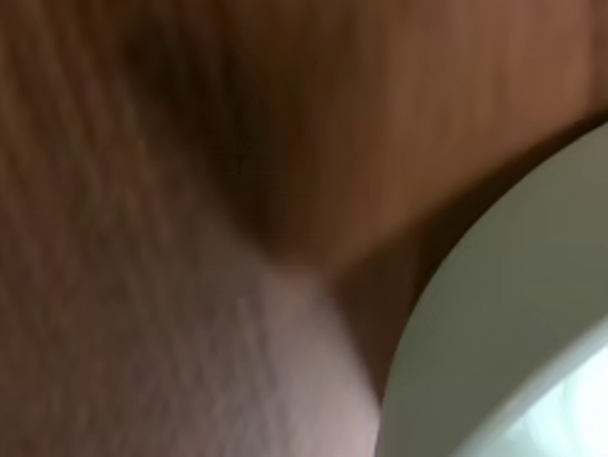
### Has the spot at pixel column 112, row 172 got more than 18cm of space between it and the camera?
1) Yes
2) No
2

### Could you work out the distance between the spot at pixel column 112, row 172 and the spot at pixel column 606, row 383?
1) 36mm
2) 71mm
2

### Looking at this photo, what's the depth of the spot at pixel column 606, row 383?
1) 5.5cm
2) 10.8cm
2

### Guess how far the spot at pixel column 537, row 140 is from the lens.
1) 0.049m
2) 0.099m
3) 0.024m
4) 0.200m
2

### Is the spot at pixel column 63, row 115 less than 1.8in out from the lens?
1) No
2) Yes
1

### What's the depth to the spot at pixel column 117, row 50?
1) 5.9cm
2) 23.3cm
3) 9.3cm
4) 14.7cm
3

